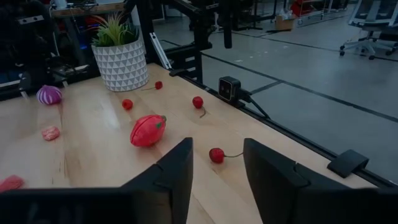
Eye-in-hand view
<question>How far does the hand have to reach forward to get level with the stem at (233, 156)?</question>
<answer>roughly 18.6 centimeters</answer>
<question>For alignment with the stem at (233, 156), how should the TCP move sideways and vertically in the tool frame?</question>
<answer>right: 4.3 centimeters; down: 12.0 centimeters</answer>
